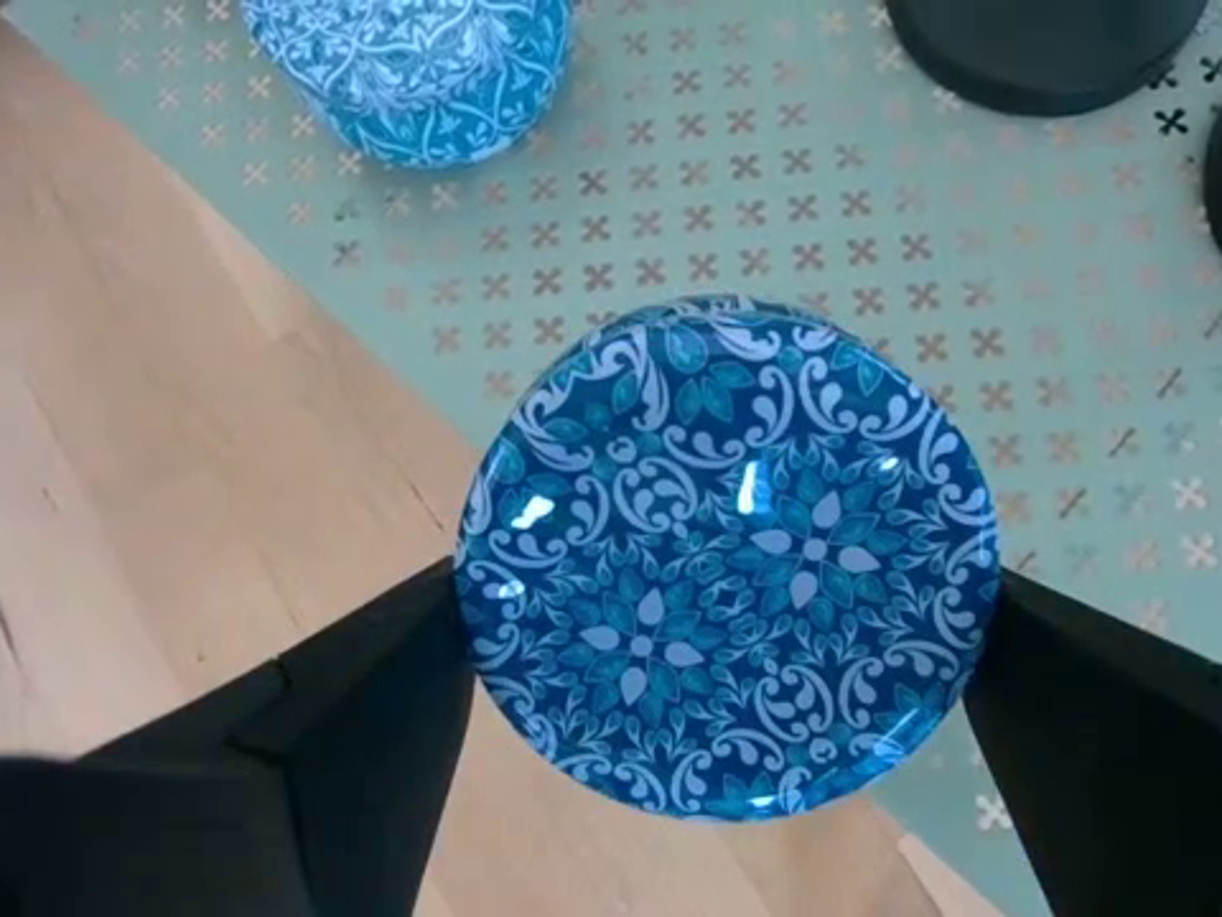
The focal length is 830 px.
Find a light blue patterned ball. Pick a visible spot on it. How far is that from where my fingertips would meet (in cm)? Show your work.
Where the fingertips would meet: at (726, 595), depth ≈ 10.9 cm
Light blue patterned ball: at (426, 75), depth ≈ 16.1 cm
Forward = object depth − fingertip depth = 16.1 − 10.9 = 5.2 cm
Right of the fingertips ≈ -5.3 cm
Down from the fingertips ≈ -9.2 cm
Total distance = √(forward² + right² + down²) = √(5.2² + (-5.3)² + (-9.2)²) = 11.8 cm
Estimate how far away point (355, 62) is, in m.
0.16
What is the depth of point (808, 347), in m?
0.08
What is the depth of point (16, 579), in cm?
32.2
